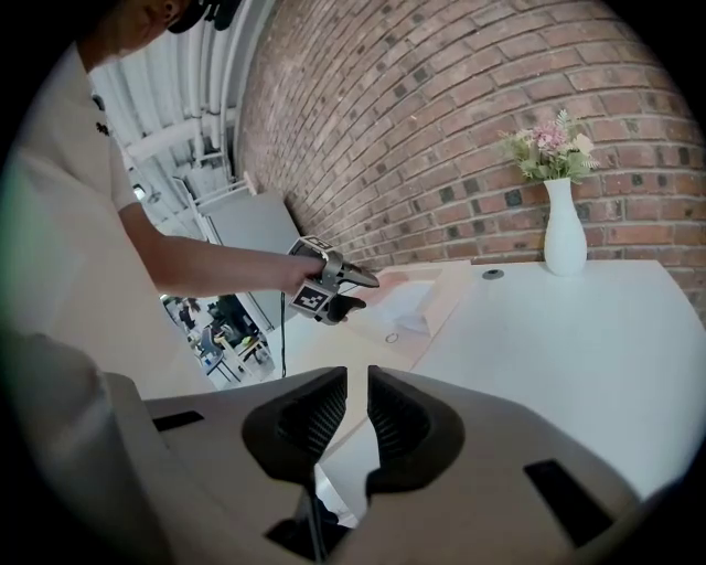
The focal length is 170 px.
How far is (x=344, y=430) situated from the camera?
21.6 cm

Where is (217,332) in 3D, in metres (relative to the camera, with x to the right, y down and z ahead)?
(-1.911, 0.683, 1.889)

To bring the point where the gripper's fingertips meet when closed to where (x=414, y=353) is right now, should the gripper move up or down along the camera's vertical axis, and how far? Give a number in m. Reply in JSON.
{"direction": "down", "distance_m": 0.084}

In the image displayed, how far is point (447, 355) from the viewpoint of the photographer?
0.26m

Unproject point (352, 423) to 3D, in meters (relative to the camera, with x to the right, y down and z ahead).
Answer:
(-0.006, 0.226, 0.225)

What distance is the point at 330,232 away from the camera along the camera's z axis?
1046mm

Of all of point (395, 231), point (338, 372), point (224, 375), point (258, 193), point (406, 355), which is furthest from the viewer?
point (224, 375)

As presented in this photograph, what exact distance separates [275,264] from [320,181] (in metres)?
0.82

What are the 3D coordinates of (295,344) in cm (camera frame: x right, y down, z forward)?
(-21.6, 21.9, 55.8)

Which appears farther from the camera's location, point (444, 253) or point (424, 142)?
point (444, 253)

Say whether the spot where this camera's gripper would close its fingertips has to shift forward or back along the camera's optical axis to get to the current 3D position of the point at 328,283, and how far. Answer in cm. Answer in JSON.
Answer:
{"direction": "forward", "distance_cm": 18.6}

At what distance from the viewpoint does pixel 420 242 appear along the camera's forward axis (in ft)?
2.05

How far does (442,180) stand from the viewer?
442 mm

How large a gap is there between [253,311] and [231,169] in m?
2.33

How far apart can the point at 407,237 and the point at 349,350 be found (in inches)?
19.52

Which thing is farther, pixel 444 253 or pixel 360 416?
pixel 444 253

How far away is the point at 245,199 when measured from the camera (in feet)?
3.29

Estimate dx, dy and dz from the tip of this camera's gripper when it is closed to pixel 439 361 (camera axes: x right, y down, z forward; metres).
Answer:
(0.153, 0.084, 0.154)

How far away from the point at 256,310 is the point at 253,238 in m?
0.50

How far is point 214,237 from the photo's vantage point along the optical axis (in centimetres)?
89.0

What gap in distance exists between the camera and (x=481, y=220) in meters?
0.42

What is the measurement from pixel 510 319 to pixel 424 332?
6.98 inches

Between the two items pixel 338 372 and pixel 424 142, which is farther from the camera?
pixel 424 142

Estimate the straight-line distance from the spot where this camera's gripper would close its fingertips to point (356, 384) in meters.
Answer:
0.24

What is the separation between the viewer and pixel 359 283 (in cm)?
36.9

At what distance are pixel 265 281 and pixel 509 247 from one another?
630mm

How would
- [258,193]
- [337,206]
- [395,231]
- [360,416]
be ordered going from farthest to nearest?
1. [258,193]
2. [337,206]
3. [395,231]
4. [360,416]
